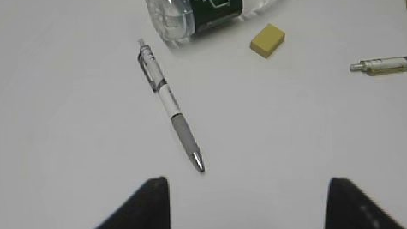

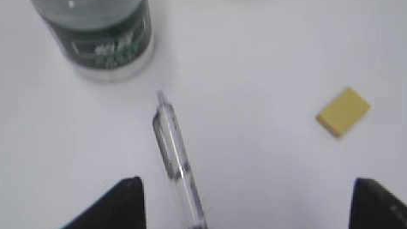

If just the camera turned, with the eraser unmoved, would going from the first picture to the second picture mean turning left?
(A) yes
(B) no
(A) yes
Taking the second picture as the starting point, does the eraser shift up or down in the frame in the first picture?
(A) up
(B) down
(A) up
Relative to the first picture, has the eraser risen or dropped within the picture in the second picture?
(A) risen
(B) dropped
(B) dropped
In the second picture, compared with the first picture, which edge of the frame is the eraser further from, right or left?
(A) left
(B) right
(A) left
